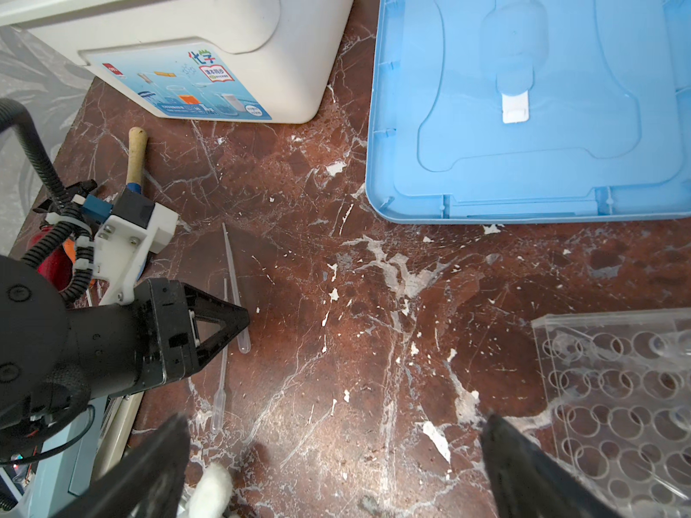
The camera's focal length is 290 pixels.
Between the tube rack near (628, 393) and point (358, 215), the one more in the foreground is the tube rack near (628, 393).
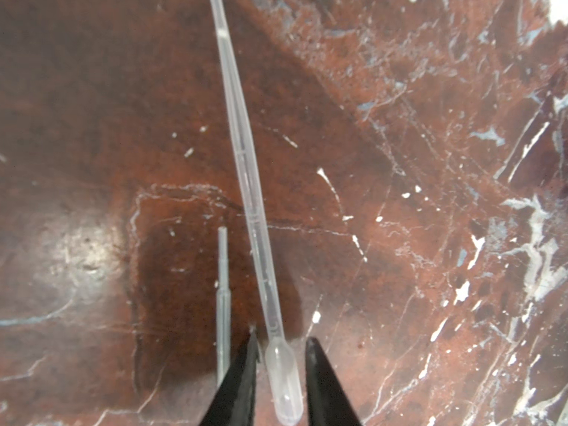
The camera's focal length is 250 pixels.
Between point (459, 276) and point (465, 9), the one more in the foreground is point (465, 9).
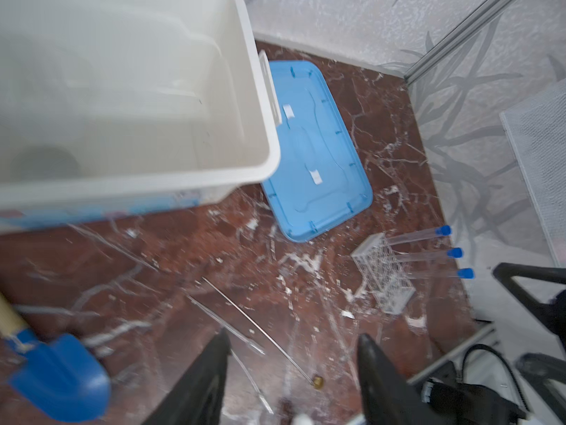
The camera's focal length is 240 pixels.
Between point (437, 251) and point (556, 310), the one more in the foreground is point (556, 310).
